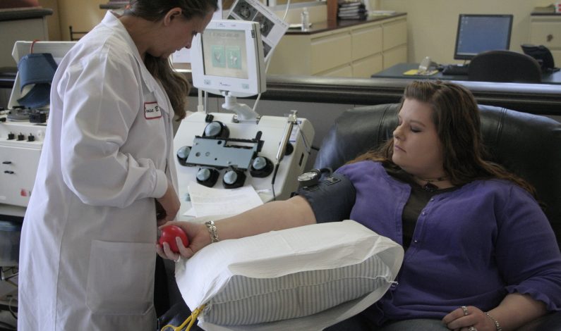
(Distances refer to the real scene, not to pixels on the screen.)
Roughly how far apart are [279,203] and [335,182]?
0.58 ft

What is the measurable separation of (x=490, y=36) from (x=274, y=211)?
11.7 ft

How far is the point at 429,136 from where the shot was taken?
154 centimetres

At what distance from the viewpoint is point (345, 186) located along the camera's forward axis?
1.65 meters

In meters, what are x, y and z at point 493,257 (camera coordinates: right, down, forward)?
(0.52, 0.23, 1.45)

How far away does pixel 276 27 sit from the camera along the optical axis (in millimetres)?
2111

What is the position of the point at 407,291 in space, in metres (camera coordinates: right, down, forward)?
(0.31, 0.31, 1.43)

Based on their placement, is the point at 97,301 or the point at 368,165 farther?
the point at 368,165

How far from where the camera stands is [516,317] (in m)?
1.33

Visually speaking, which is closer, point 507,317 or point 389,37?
point 507,317

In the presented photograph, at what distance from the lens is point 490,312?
4.38ft

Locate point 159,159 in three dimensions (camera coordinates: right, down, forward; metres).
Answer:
(-0.29, -0.01, 1.39)

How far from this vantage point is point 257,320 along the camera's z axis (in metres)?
1.24

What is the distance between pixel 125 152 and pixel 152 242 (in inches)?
9.6

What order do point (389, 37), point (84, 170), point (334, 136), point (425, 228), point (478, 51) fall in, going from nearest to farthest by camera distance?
point (84, 170)
point (425, 228)
point (334, 136)
point (478, 51)
point (389, 37)

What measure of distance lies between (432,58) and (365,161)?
5.10 m

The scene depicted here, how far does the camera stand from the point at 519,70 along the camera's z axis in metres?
3.37

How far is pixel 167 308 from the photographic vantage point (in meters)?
2.04

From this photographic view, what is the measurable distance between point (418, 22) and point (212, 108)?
14.7 feet

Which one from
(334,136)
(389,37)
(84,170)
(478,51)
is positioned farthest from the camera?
(389,37)

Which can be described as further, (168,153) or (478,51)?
(478,51)

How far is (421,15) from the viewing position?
20.9 feet

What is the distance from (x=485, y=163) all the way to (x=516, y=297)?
0.37 meters
